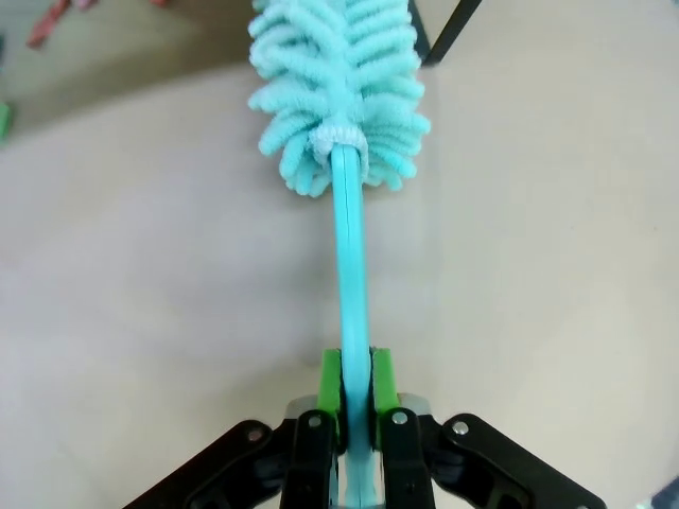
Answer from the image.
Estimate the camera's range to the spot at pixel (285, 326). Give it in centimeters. 20.6cm.
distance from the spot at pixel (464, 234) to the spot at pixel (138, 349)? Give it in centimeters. 20.2cm.
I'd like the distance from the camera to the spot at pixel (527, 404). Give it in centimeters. 22.3cm.
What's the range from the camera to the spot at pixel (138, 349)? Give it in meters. 0.195m.
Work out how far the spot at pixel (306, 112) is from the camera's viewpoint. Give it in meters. 0.131m.
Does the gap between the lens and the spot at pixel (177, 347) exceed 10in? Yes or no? No.
